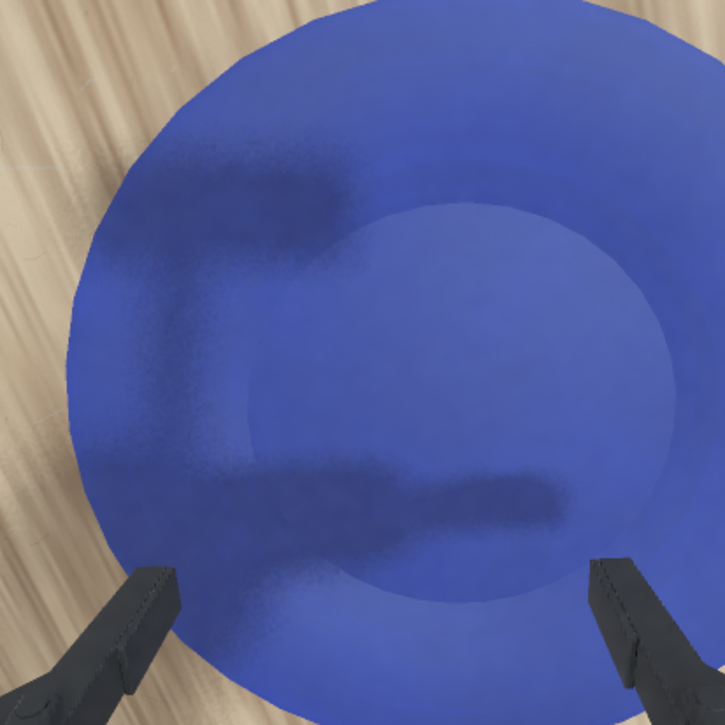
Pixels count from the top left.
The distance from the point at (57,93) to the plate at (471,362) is fourteen centimetres.
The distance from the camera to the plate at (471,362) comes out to eighteen centimetres.
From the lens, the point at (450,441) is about eighteen centimetres away.
